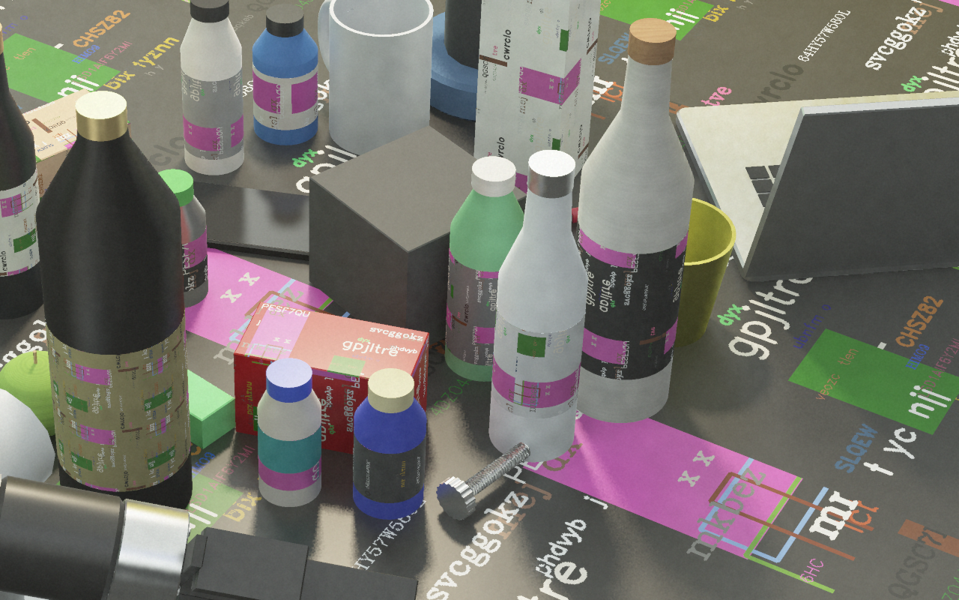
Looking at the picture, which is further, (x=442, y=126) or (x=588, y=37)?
(x=442, y=126)

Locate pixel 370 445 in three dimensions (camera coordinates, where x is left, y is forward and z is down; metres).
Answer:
(0.071, 1.534, 0.095)

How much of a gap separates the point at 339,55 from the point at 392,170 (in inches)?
6.99

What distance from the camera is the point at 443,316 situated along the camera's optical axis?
1709 mm

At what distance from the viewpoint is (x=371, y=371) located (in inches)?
62.19

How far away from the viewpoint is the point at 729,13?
6.905 ft

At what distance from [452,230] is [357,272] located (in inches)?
4.24

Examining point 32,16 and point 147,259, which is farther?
point 32,16

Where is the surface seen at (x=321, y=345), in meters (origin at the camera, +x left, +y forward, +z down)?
(0.108, 1.599, 0.031)

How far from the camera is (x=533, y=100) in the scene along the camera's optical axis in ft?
5.950

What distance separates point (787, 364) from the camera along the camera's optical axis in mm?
1717

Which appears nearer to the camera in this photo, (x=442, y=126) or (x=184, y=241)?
(x=184, y=241)

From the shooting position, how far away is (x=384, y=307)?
5.571ft

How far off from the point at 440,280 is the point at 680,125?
34.9cm

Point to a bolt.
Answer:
(464, 492)

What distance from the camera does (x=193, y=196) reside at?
1705 millimetres

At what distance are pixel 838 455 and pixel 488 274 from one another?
277 mm

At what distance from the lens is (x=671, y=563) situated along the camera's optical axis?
5.083 ft
